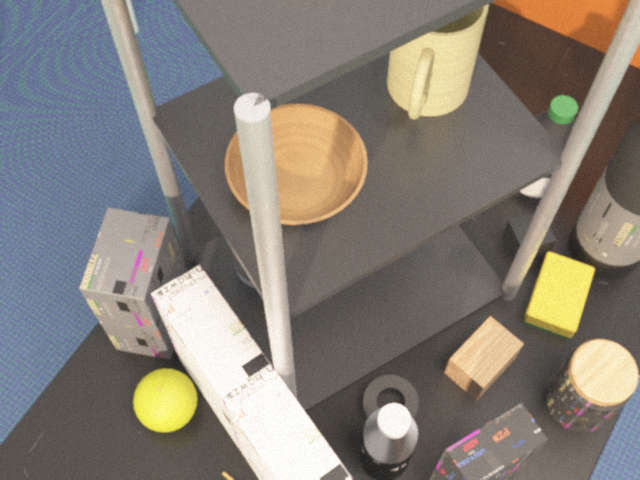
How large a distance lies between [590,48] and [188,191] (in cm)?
96.5

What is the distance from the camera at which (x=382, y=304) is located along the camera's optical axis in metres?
1.013

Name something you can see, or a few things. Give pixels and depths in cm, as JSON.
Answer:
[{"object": "bottle", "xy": [388, 443], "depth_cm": 81.2}, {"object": "mug", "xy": [440, 66], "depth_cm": 72.4}]

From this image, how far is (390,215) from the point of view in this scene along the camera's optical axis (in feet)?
2.424

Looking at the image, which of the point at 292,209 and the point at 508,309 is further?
the point at 508,309

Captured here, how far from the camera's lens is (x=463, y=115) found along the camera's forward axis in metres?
0.787

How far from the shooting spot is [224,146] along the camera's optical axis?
773 millimetres

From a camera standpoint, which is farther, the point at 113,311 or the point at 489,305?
the point at 489,305

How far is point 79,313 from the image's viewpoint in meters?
1.746

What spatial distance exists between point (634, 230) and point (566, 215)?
0.156m

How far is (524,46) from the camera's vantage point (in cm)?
120.5

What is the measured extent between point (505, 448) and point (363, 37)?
0.450 meters

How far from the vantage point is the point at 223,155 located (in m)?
0.768

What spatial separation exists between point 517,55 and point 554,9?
0.080 metres

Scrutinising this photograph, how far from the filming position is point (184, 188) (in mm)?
1883

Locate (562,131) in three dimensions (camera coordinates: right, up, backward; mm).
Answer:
(275, 123, -970)

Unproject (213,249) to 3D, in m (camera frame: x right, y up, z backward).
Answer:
(-0.131, -0.012, -1.048)

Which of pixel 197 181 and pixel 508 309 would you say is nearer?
pixel 197 181
